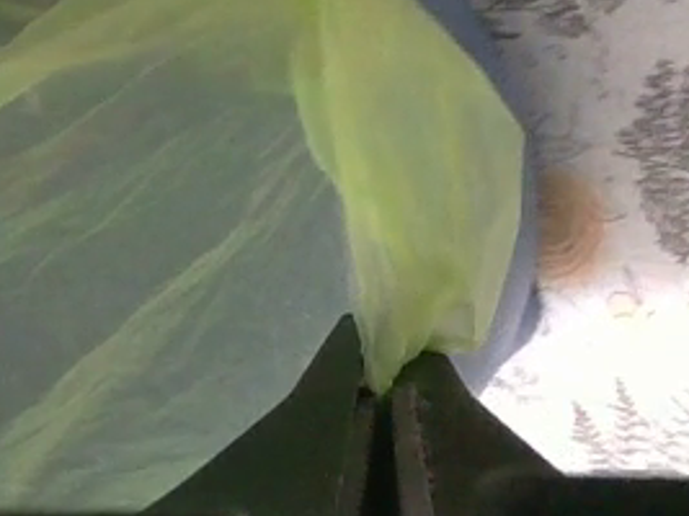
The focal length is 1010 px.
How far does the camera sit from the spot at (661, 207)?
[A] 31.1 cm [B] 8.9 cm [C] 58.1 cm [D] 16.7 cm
A
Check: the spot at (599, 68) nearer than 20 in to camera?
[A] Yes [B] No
A
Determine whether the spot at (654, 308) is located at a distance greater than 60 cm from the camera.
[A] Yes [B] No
B
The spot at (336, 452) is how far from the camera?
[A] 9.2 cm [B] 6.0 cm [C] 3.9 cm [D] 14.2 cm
A
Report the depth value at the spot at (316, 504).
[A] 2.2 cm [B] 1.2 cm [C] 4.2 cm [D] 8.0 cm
D
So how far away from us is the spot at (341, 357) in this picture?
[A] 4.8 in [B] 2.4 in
A
